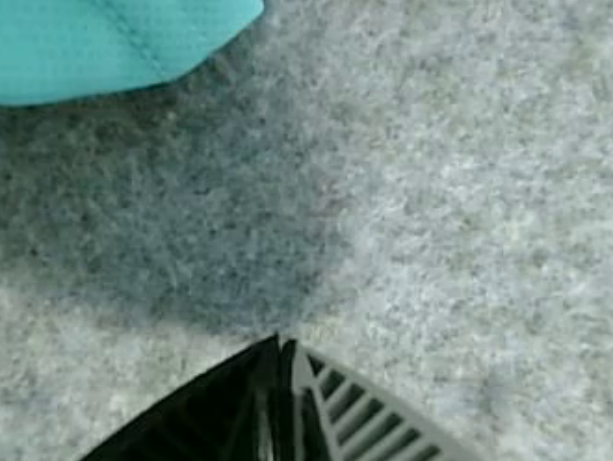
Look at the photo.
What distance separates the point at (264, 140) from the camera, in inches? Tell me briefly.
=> 4.9 inches.
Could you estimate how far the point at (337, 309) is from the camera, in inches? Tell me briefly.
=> About 5.1 inches.
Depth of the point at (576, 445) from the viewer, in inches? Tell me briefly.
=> Roughly 5.4 inches.
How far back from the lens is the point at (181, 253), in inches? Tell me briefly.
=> About 5.0 inches from the camera.
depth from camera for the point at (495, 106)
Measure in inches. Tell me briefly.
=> Looks like 4.9 inches.
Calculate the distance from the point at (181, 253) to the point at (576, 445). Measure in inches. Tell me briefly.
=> 2.8 inches or so.
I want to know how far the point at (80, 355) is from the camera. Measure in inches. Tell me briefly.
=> Roughly 5.2 inches.
